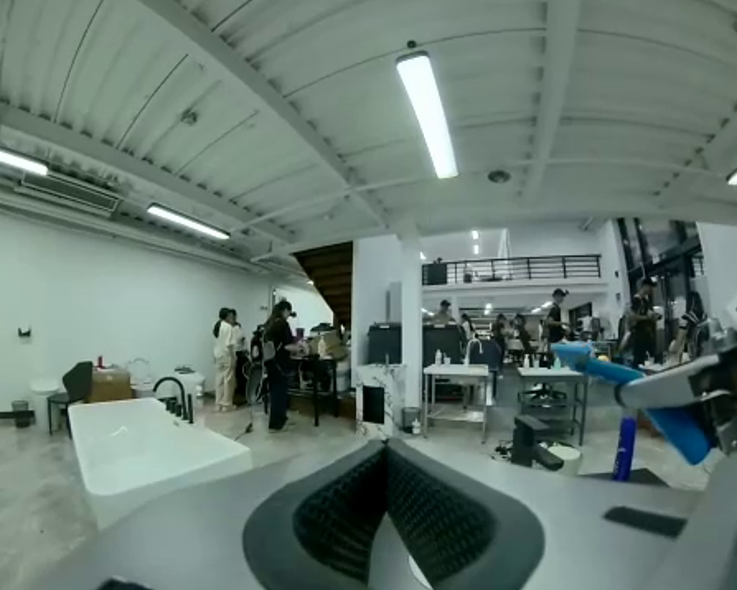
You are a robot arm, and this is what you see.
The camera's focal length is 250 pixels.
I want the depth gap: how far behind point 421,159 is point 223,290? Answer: The range offset of point 223,290 beyond point 421,159 is 2.07 m.
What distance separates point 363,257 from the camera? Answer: Point 363,257 is at a depth of 3.96 m.
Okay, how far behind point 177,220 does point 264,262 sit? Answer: Point 264,262 is more remote from the camera than point 177,220 by 2.22 m.
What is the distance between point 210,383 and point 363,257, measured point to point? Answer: Measured in 3D, the distance from point 210,383 to point 363,257 is 3.53 m.
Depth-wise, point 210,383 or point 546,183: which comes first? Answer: Of point 546,183 and point 210,383, the one nearer the lens is point 546,183.
